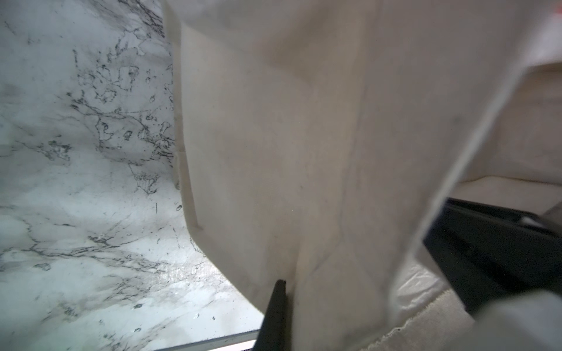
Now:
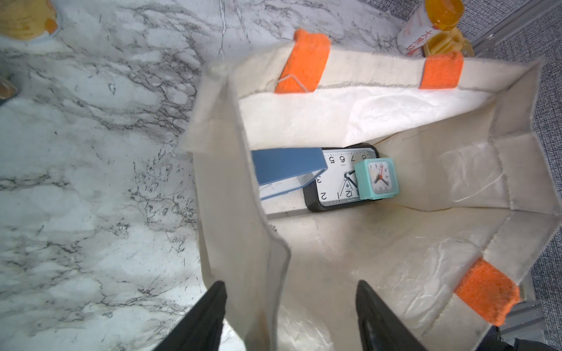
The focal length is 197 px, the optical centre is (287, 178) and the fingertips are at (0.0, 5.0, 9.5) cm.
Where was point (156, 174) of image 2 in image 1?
[113, 77]
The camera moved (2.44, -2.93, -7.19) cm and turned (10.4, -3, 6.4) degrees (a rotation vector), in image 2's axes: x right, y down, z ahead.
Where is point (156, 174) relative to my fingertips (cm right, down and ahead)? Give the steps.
Same point in image 1: (113, 77)
Lens distortion: small, but non-square pixels can throw off triangulation
Depth by eye: about 27.3 cm
Right of the camera = (x - centre x) * depth / focal length = (156 - 287) * 27.3 / 197 = -18.2 cm
Down from the camera = (y - centre y) * depth / focal length = (174 - 178) * 27.3 / 197 = -0.6 cm
From the fingertips = (right, down, depth) - fingertips = (-18.2, -0.6, 27.3) - (0.0, 5.0, 9.5) = (-18.2, -5.6, 17.8) cm
Between the fingers? no
